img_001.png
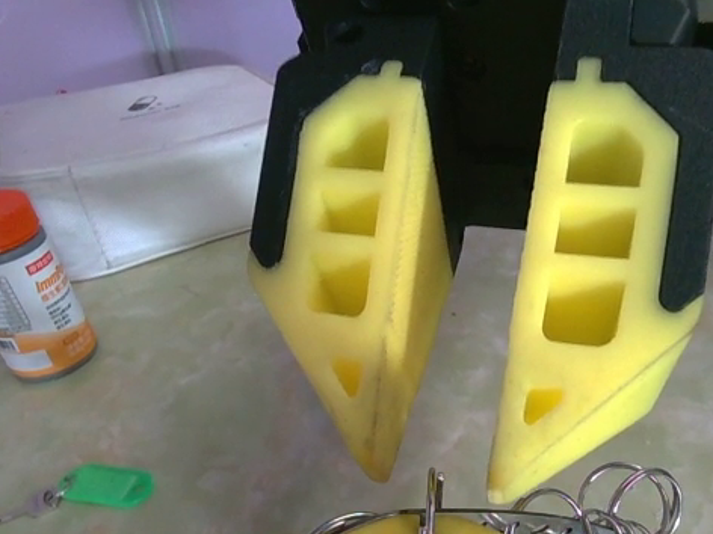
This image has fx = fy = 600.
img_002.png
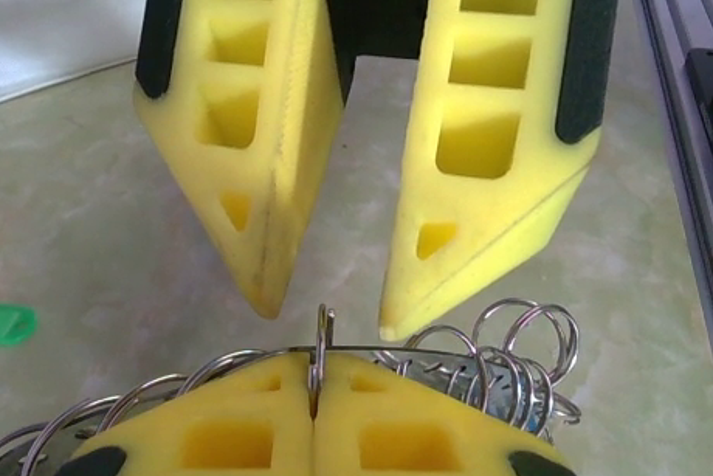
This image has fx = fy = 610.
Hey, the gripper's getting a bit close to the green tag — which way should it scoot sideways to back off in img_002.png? Right.
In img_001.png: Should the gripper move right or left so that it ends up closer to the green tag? Left.
